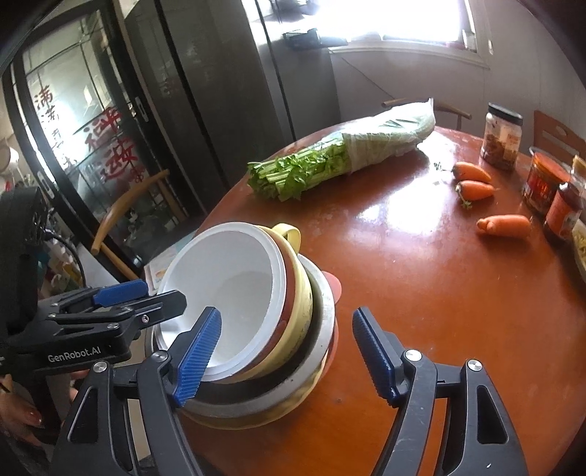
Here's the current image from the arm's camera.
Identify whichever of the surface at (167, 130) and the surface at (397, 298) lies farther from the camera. The surface at (167, 130).
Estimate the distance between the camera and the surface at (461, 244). ~228 millimetres.
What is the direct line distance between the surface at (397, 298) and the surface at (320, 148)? ~262 millimetres.
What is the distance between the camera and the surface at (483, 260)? ~204 millimetres.
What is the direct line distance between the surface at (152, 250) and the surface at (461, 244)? ~1499 millimetres.
